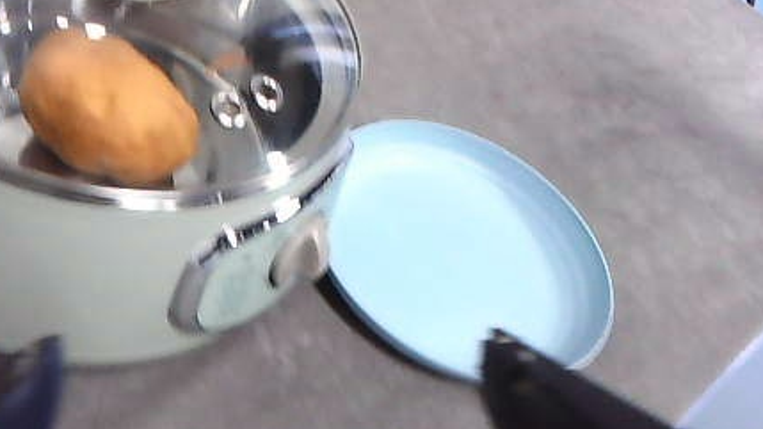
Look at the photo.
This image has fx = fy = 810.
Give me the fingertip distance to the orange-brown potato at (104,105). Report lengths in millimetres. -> That's about 267 mm.
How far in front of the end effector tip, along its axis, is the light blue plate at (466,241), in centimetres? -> Estimated 37 cm.
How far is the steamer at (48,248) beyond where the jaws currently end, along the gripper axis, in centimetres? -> The steamer at (48,248) is 17 cm ahead.
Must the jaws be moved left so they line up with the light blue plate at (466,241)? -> nope
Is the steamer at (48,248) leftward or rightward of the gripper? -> It's left for the steamer at (48,248).
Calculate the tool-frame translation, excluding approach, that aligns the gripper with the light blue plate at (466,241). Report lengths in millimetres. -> Shift 125 mm to the right and 141 mm down.
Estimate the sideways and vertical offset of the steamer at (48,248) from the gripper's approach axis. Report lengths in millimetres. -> In the end effector's frame, pointing the fingers straight at the steamer at (48,248) calls for a shift of 88 mm to the left and 58 mm down.
